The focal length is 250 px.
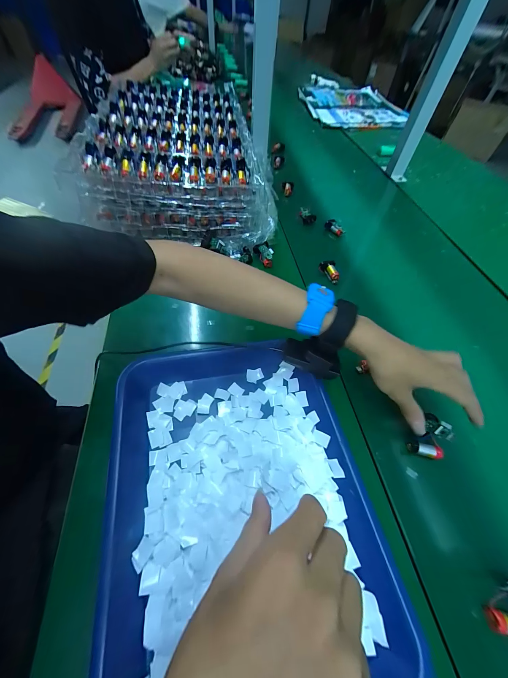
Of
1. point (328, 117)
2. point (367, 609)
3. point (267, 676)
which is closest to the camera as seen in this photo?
point (267, 676)

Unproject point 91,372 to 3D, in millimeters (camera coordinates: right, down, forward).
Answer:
(-379, 78, 582)

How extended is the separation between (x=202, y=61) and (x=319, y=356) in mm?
1903

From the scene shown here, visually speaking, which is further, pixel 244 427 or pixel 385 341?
pixel 244 427

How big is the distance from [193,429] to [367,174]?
0.971 meters

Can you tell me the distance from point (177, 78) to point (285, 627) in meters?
1.885

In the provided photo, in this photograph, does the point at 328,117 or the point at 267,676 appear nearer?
the point at 267,676

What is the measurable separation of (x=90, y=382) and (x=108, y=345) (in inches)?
12.20

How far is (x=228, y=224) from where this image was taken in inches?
18.90

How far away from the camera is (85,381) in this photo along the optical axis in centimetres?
57.6

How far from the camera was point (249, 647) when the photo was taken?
10.5 cm

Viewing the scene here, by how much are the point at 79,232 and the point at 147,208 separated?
0.271 metres

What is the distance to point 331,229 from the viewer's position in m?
0.591

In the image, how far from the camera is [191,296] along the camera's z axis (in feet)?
0.903

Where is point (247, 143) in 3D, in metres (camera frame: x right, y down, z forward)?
(-0.013, -0.405, 0.517)

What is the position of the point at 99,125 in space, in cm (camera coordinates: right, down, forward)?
(-28.9, -39.9, 46.7)

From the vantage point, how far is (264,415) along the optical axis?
0.323 m

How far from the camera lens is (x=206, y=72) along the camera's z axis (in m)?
1.320

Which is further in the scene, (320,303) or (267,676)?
(320,303)

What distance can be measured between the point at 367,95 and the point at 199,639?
2019 millimetres

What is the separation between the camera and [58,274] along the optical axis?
0.199m

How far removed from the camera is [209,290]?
0.876 feet

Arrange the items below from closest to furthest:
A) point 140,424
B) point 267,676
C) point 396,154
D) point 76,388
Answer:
1. point 267,676
2. point 140,424
3. point 76,388
4. point 396,154
